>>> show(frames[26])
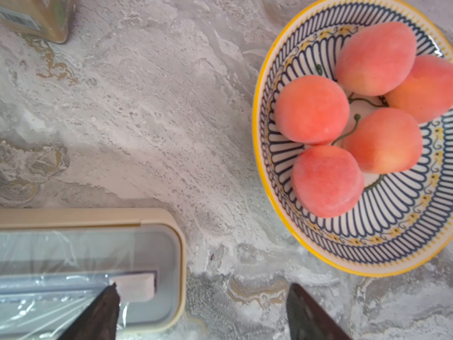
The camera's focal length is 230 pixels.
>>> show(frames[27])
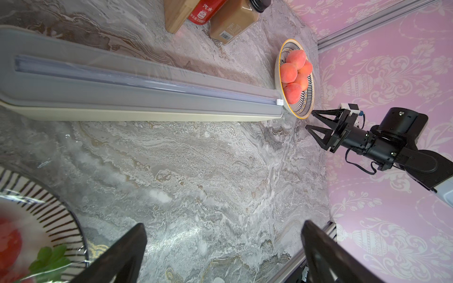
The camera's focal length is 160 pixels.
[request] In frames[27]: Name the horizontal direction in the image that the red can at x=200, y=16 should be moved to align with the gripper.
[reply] right
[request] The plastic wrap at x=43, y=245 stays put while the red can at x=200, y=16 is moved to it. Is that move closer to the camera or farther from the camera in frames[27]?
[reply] closer
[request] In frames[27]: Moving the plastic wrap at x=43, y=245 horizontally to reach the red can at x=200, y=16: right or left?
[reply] right
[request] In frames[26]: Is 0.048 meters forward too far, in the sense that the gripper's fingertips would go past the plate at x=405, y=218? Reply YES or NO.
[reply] NO
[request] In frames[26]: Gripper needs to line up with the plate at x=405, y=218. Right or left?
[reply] right
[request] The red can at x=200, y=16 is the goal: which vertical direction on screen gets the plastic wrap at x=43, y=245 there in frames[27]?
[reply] up
